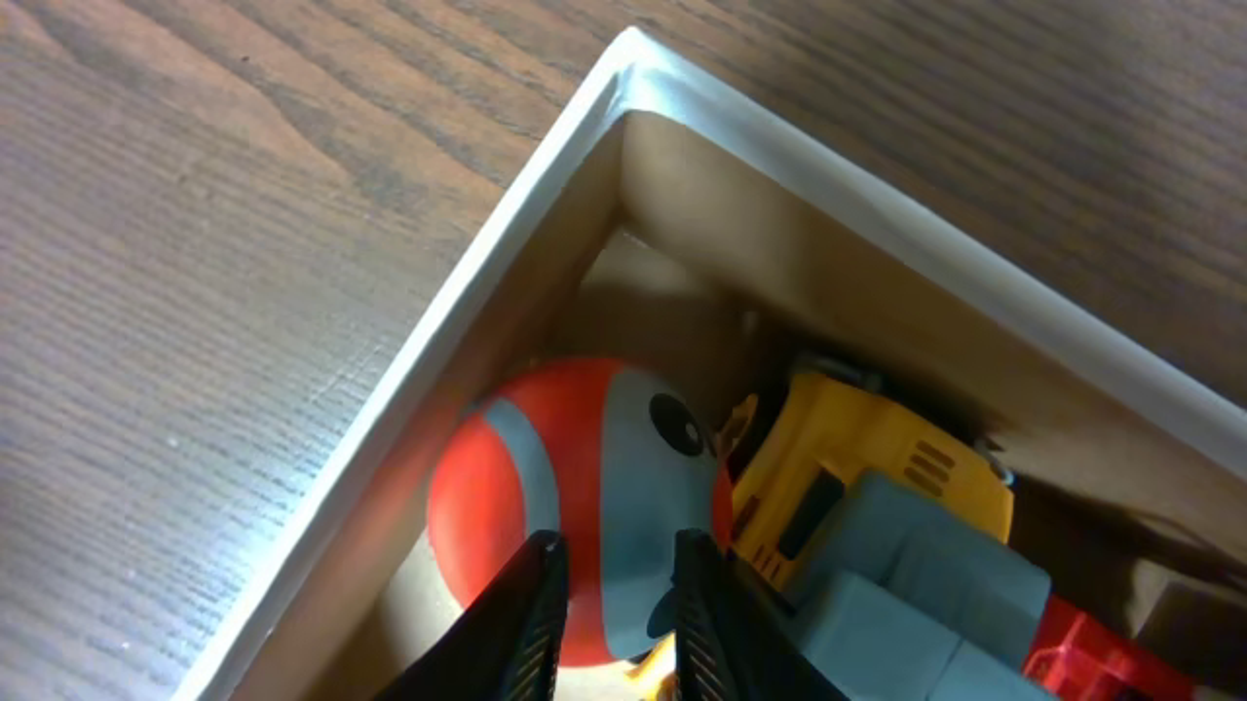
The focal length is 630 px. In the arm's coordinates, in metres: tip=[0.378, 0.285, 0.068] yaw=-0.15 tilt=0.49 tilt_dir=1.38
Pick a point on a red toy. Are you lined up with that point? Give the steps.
Red toy: pixel (577, 458)
Spot straight below the gripper: (615, 563)
Offset right in the picture ≈ -0.006 m
Offset up in the picture ≈ 0.016 m
Picture right, in the arm's axes = (cos(yaw), sin(yaw)) = (cos(-0.15), sin(-0.15)) = (0.989, -0.149)
Picture up, in the arm's axes = (-sin(yaw), cos(yaw)) = (0.149, 0.989)
Move = offset right · picture right + offset up · picture up = -0.006 · (0.989, -0.149) + 0.016 · (0.149, 0.989) = (-0.004, 0.017) m
New position = tip + move = (0.378, 0.285) + (-0.004, 0.017) = (0.374, 0.302) m
Length of the move = √((-0.004)² + 0.017²) = 0.017 m
Lined up (within 0.02 m)? 0.017 < 0.02, so yes
